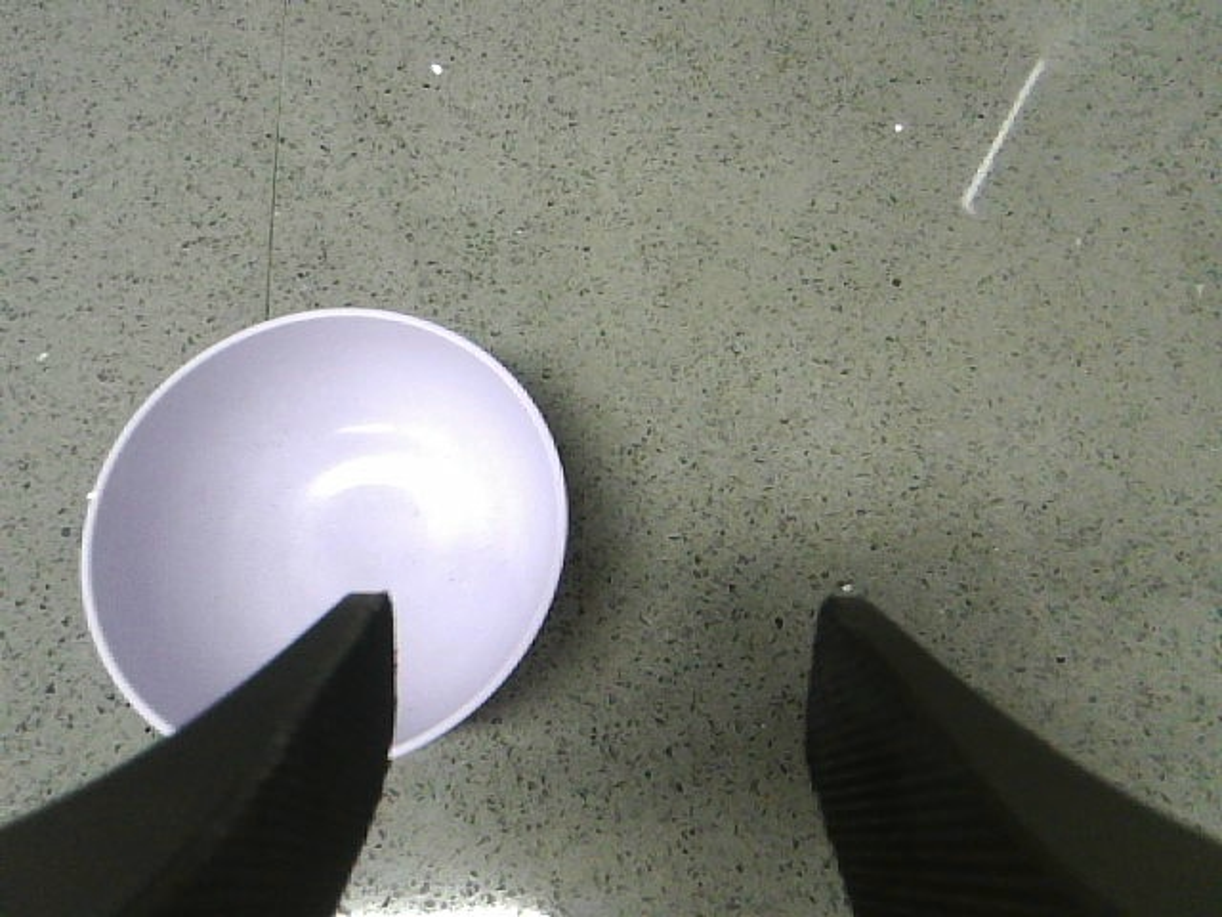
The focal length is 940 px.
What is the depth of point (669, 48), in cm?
40.2
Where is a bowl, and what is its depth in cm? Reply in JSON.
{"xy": [327, 518], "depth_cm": 31.2}
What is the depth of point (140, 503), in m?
0.28
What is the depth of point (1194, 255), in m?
0.36
